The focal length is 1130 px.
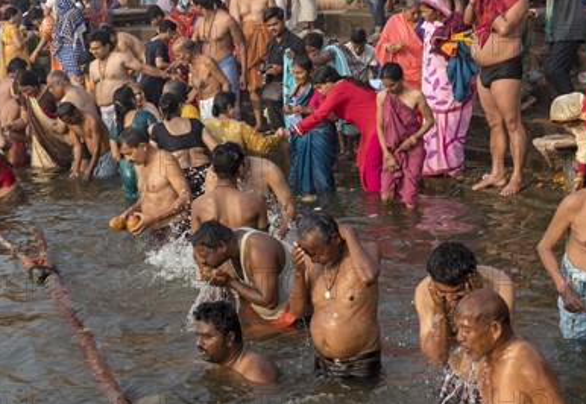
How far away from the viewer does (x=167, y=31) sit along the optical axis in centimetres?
1297

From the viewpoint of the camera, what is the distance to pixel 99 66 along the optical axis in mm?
13118

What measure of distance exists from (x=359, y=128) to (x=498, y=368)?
620 cm

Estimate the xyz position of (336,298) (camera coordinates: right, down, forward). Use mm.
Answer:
(230, 513, 6004)

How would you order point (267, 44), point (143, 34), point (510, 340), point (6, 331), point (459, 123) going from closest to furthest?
point (510, 340), point (6, 331), point (459, 123), point (267, 44), point (143, 34)

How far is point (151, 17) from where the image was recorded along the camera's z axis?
44.7 ft

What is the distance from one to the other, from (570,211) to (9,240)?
6197mm

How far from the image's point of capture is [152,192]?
899 cm

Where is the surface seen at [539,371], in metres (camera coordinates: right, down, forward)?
(0.99, 0.68, 4.52)

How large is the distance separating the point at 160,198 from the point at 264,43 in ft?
14.6

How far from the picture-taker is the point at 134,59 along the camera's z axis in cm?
1293

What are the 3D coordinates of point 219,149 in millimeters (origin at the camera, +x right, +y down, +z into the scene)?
(-485, -345, 7460)

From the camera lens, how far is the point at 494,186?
1031 centimetres

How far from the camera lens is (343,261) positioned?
19.6 ft

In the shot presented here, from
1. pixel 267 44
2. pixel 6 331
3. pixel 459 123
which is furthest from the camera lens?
pixel 267 44

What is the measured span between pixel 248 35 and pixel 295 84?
1842 millimetres

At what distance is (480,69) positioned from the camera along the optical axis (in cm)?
1005

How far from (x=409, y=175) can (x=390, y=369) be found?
3.83 meters

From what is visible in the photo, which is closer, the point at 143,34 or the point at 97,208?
the point at 97,208

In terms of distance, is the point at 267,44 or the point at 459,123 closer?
the point at 459,123

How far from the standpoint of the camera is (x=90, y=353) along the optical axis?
23.7ft

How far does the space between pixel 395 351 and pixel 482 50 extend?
386 cm

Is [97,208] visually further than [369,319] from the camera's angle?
Yes
